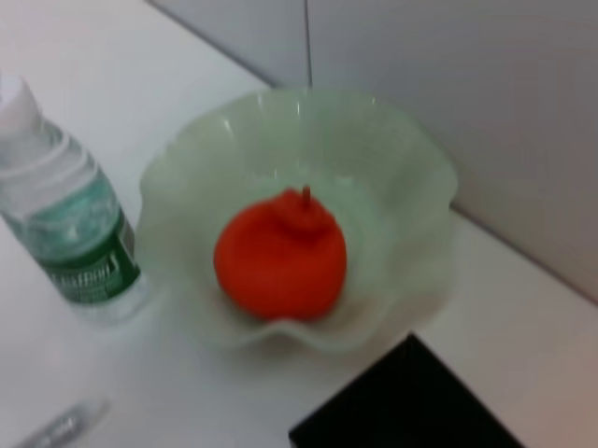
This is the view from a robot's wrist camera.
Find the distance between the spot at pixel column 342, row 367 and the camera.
It's roughly 36.3 cm from the lens.
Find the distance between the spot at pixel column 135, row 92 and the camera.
It's roughly 53.9 cm from the lens.
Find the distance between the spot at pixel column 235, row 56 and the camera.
It's roughly 56.0 cm from the lens.
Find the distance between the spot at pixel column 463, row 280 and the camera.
It's roughly 39.8 cm from the lens.
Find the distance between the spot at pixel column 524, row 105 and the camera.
It's roughly 33.3 cm from the lens.
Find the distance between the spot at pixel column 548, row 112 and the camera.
It's roughly 32.2 cm from the lens.
